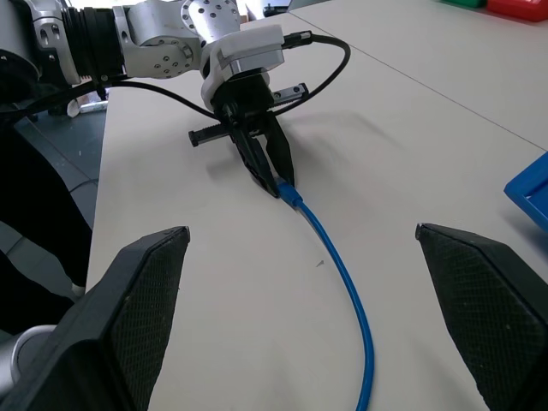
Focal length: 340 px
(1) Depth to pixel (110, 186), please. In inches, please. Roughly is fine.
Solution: 13 inches
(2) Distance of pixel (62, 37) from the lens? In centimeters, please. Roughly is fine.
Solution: 27 centimeters
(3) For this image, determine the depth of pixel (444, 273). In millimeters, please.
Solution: 88 millimeters
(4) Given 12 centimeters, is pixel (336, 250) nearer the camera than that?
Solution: no
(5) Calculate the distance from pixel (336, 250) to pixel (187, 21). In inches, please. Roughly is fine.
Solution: 9 inches
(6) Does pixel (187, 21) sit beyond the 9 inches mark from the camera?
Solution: yes
